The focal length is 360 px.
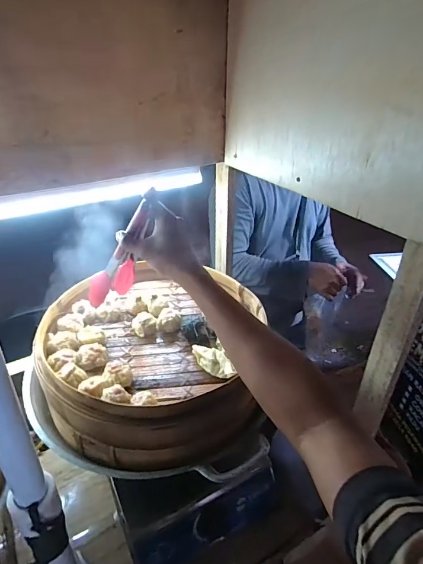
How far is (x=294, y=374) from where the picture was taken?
0.401m

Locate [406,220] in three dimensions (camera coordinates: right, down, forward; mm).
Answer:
(245, -78, 448)

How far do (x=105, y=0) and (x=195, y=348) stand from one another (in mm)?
569

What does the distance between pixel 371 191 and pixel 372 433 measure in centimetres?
40.0

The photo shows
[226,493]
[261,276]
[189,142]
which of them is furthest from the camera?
[261,276]

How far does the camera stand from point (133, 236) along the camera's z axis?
52.3cm

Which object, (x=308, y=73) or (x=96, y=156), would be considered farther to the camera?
(x=96, y=156)

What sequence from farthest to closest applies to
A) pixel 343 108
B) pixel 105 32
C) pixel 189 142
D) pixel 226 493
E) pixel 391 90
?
pixel 189 142 → pixel 226 493 → pixel 105 32 → pixel 343 108 → pixel 391 90

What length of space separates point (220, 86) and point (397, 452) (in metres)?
1.439

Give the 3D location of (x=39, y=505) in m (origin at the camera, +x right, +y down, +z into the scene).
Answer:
(-0.156, 0.204, 0.325)

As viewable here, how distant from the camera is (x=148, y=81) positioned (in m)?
0.635

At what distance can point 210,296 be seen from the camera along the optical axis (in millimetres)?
476

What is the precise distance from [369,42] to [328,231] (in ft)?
3.233

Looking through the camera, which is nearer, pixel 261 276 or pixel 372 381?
pixel 372 381

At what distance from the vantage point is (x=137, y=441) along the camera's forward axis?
19.72 inches

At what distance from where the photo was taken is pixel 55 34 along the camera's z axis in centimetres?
53.6

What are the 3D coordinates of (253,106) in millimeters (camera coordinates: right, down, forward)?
(75, -313, 635)

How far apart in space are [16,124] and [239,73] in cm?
38.7

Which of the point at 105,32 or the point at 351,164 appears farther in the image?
the point at 105,32

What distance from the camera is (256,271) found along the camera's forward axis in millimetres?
1066

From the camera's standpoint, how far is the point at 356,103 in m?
0.464

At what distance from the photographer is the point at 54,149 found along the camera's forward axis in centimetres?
59.9
